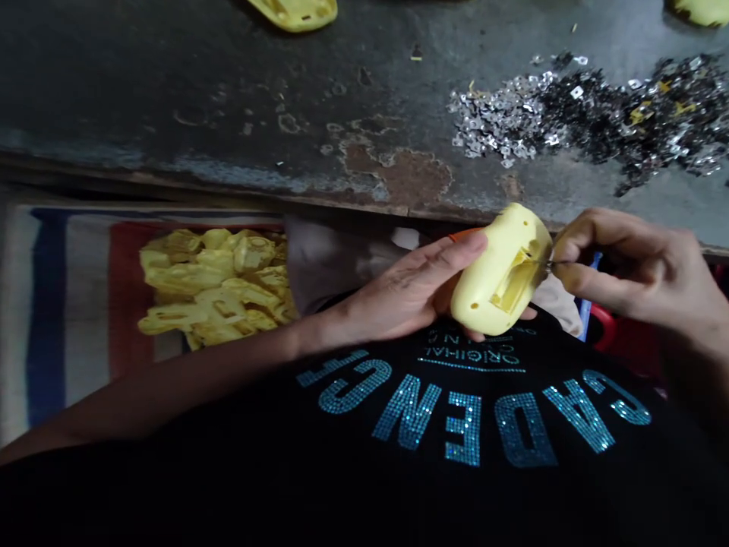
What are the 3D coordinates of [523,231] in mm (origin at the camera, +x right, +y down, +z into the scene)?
(98, -36, 135)

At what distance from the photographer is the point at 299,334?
0.617ft

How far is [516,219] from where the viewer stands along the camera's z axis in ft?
0.447

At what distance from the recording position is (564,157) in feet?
0.582

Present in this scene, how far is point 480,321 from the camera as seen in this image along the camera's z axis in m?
0.128

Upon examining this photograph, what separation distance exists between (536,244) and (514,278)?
0.035 meters

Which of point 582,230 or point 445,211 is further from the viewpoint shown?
point 445,211

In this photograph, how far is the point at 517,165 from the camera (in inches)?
7.45

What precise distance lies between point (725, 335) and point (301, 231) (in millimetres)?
458

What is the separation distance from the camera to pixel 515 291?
0.458 feet

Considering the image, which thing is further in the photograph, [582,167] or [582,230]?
[582,167]

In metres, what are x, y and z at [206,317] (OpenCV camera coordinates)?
(-0.349, 0.139, 0.774)

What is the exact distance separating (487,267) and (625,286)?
0.076m

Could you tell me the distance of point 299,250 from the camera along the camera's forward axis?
0.406 m

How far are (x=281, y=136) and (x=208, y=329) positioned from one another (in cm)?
75.1

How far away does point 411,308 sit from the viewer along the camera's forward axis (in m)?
0.154

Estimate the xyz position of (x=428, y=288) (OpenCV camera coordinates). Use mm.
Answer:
(36, 12, 142)

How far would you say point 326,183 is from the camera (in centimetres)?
23.1

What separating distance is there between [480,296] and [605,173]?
0.216 metres

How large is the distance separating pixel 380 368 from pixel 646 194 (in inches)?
11.97
